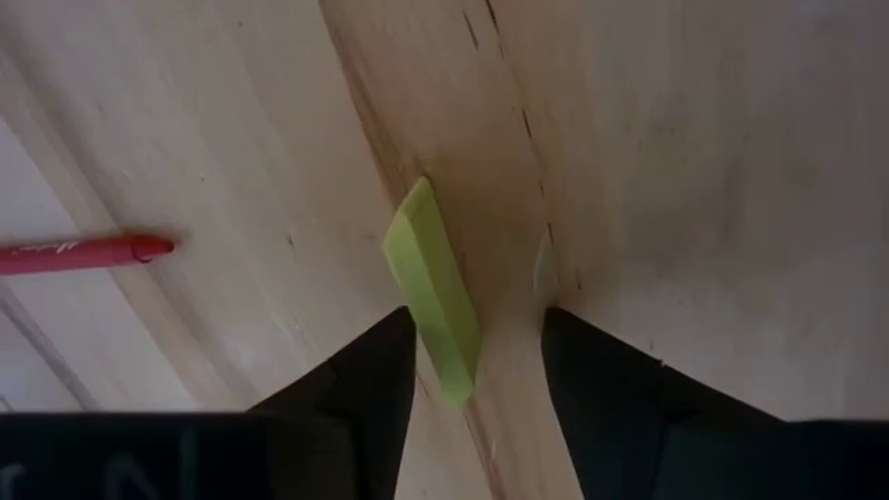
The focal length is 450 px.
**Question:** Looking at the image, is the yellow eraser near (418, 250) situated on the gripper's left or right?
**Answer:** Left

